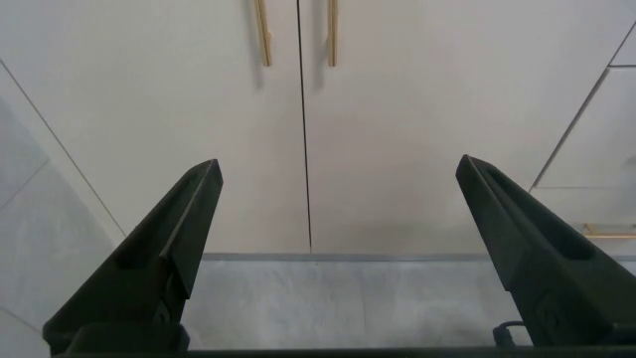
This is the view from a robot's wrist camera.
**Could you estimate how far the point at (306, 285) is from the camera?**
Approx. 28.6in.

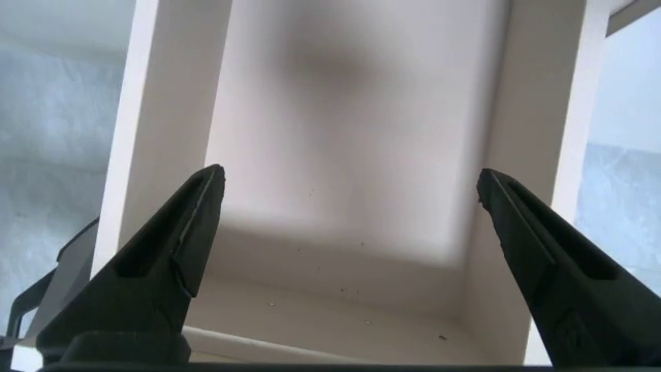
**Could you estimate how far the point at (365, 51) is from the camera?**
Approx. 14.3in.

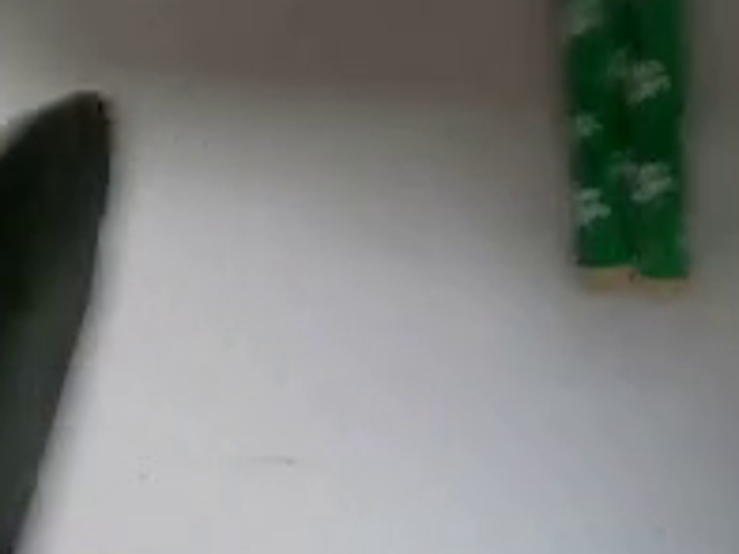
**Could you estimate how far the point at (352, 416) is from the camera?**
Approx. 6.3in.

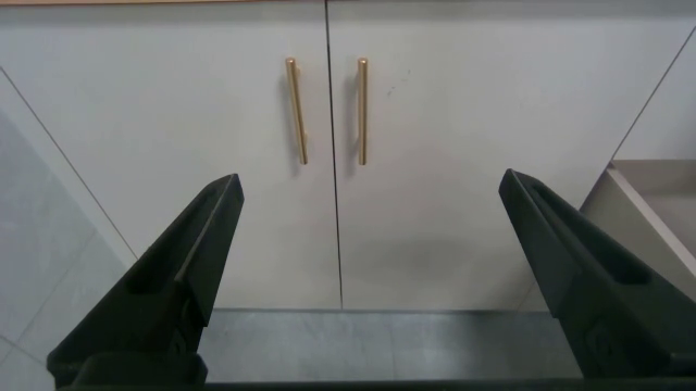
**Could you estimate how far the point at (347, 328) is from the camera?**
Approx. 32.5in.

